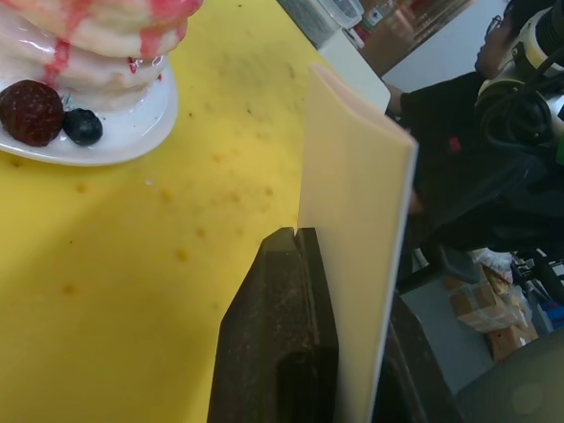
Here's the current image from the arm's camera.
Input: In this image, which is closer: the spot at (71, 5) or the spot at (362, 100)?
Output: The closer one is the spot at (362, 100).
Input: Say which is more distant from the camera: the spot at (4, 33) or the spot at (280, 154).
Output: The farther one is the spot at (280, 154).
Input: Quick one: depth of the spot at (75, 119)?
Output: It's about 11.9 cm away.
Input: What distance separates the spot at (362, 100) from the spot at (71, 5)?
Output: Roughly 8.4 cm.
